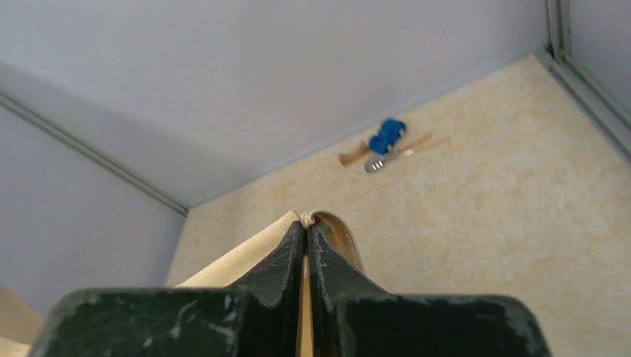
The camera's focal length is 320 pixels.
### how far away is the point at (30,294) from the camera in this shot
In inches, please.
29.0

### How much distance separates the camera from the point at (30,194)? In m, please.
0.802

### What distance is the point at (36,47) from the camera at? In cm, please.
72.8

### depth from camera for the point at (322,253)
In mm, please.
99

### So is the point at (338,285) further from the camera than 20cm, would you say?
no

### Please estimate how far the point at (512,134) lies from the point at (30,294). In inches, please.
43.5

